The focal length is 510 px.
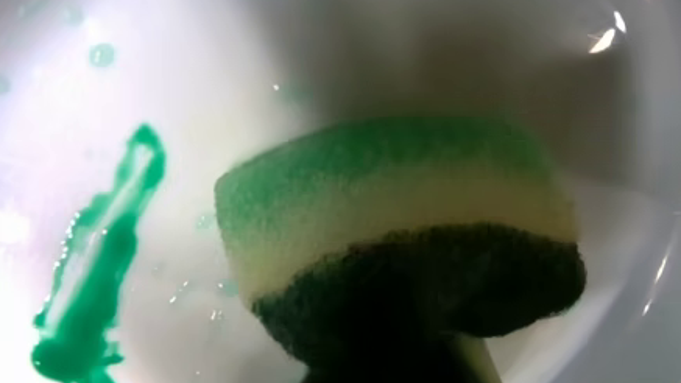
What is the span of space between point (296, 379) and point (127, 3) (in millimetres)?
83

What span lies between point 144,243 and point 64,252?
0.46 inches

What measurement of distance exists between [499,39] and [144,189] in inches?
2.54

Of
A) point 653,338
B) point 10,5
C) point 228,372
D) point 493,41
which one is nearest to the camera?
point 10,5

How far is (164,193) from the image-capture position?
85mm

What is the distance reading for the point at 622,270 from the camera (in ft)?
0.421

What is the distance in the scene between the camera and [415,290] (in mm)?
74

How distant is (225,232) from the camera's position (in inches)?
3.37

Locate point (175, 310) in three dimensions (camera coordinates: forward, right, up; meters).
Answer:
(0.097, -0.030, -0.022)

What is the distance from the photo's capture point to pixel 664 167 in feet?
0.365

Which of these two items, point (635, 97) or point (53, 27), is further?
point (635, 97)

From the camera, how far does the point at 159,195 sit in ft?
0.277

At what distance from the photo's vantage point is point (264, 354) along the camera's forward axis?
0.355 feet

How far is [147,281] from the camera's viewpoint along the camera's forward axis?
0.092 metres

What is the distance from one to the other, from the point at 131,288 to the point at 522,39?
0.082 m

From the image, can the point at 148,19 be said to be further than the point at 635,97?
No

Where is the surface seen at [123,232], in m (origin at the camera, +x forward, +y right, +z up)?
(0.086, -0.035, -0.007)

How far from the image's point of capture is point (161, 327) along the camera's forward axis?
98 millimetres

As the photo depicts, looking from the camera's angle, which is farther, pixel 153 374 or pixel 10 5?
pixel 153 374

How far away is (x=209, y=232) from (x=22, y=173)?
29 millimetres

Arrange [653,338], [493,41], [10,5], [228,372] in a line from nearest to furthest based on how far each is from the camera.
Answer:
1. [10,5]
2. [493,41]
3. [228,372]
4. [653,338]

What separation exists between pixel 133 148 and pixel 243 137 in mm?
16

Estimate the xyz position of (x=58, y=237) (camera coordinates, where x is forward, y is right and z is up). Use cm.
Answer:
(8.4, -4.4, -0.7)
